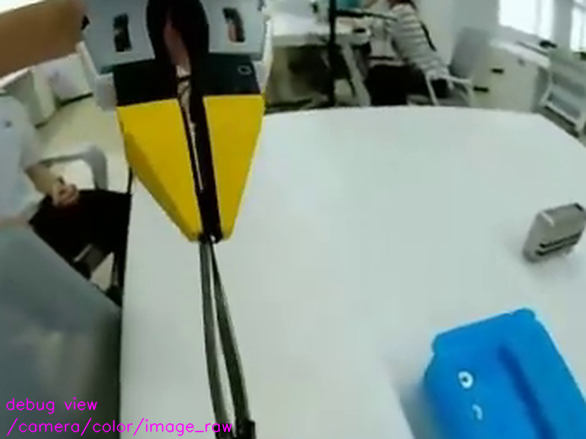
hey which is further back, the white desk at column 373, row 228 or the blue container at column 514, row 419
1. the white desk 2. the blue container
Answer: 1. the white desk
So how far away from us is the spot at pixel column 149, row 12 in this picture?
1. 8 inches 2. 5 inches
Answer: 2. 5 inches
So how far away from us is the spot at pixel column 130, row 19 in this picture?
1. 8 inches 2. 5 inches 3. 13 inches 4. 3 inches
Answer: 2. 5 inches
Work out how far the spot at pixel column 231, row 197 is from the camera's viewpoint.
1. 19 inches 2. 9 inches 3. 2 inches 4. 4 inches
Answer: 4. 4 inches
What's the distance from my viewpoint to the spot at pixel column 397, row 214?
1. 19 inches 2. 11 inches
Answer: 1. 19 inches
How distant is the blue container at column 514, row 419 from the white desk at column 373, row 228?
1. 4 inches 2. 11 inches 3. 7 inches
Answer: 2. 11 inches
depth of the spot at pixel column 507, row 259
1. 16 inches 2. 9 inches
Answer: 1. 16 inches
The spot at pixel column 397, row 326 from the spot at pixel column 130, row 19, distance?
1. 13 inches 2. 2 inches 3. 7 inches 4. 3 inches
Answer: 1. 13 inches
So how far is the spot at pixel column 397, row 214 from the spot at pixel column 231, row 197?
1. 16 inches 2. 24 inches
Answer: 1. 16 inches
